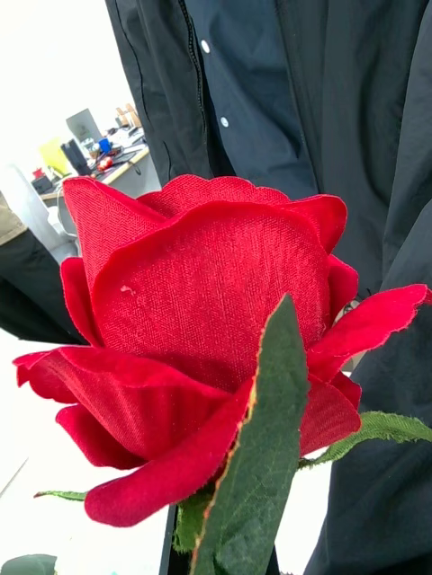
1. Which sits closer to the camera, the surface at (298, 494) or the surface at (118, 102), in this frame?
The surface at (298, 494).
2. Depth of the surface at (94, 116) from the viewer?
About 2.47 m.
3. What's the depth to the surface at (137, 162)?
About 1.99 m.
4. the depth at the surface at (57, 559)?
About 0.41 m.
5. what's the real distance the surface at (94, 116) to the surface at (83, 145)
About 0.29 m.
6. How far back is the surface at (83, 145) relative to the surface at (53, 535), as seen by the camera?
About 1.90 m.
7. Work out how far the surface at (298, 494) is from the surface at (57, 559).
About 0.30 m.
